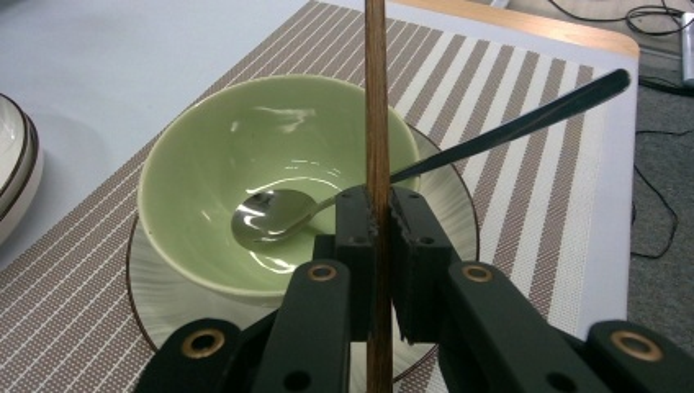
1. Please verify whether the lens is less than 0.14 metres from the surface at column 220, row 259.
No.
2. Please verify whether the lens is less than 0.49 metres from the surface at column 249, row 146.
Yes.
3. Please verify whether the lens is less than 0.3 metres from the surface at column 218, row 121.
Yes.
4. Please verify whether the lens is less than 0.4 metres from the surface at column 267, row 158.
Yes.
